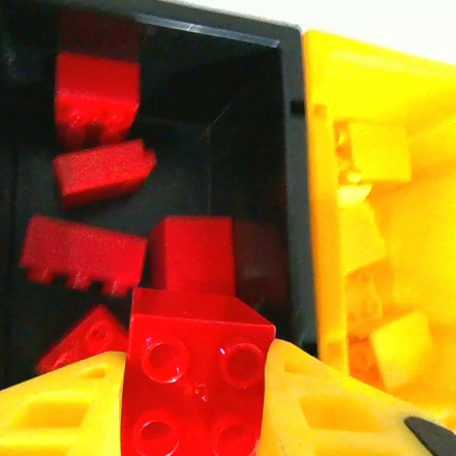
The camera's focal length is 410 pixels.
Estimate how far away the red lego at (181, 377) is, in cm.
8.0
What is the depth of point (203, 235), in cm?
18.0
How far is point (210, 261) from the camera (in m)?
0.180
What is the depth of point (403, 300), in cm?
23.9
